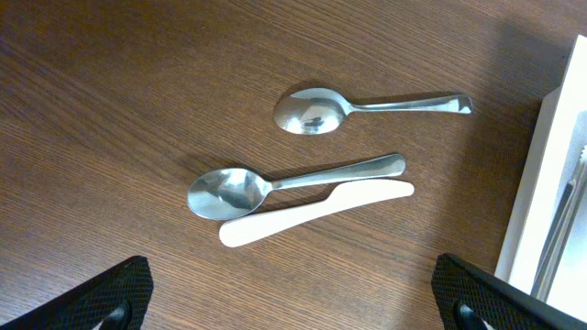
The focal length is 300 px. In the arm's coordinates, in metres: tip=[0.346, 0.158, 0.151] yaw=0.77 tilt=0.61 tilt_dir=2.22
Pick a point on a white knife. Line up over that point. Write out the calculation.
White knife: at (249, 228)
Going straight down, the gripper lands at: (277, 233)
Error right in the image ~ -0.023 m
Error up in the image ~ 0.004 m
Image right, in the arm's axes = (cos(yaw), sin(yaw)) = (cos(0.77), sin(0.77)) = (0.718, 0.696)
Image up, in the arm's axes = (-sin(yaw), cos(yaw)) = (-0.696, 0.718)
Move = error right * image right + error up * image up = -0.023 * (0.718, 0.696) + 0.004 * (-0.696, 0.718) = (-0.019, -0.013) m
New position = tip + move = (0.346, 0.158) + (-0.019, -0.013) = (0.327, 0.145) m
Distance to move = sqrt((-0.019)**2 + (-0.013)**2) = 0.023 m
Lined up before moving (within 0.02 m)? 0.023 >= 0.02, so no
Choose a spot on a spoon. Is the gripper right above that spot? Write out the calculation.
Spoon: at (315, 109)
Going straight down, the gripper lands at: (277, 233)
Error right in the image ~ 0.032 m
Error up in the image ~ 0.109 m
Image right, in the arm's axes = (cos(yaw), sin(yaw)) = (cos(0.77), sin(0.77)) = (0.718, 0.696)
Image up, in the arm's axes = (-sin(yaw), cos(yaw)) = (-0.696, 0.718)
Move = error right * image right + error up * image up = 0.032 * (0.718, 0.696) + 0.109 * (-0.696, 0.718) = (-0.053, 0.101) m
New position = tip + move = (0.346, 0.158) + (-0.053, 0.101) = (0.293, 0.259) m
Distance to move = sqrt((-0.053)**2 + 0.101**2) = 0.114 m
Lined up (within 0.02 m)? 0.114 >= 0.02, so no
